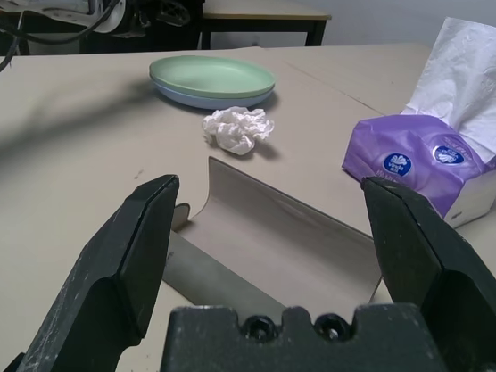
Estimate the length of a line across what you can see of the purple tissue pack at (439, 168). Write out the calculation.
Actual span ~ 14.7 cm
Opposite edges: (355, 128), (495, 196)
Apparent span = sqrt((495 - 355)**2 + (196 - 128)**2) = 156 px
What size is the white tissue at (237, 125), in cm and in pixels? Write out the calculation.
Actual span ~ 6.3 cm
Opposite edges: (217, 142), (260, 109)
Apparent span = sqrt((260 - 217)**2 + (142 - 109)**2) = 54 px
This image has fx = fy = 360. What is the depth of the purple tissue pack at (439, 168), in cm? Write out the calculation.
Depth = focal length * actual span / apparent span = 360 * 14.7 / 156 = 33.9 cm
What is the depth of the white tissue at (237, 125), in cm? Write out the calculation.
Depth = focal length * actual span / apparent span = 360 * 6.3 / 54 = 42.0 cm
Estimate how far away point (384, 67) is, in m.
0.825
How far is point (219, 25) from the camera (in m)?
1.246
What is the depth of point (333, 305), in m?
0.241
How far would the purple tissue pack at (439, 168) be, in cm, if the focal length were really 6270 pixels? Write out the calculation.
Depth = focal length * actual span / apparent span = 6270 * 14.7 / 156 = 590.8 cm
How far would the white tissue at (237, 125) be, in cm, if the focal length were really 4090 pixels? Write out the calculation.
Depth = focal length * actual span / apparent span = 4090 * 6.3 / 54 = 477.2 cm
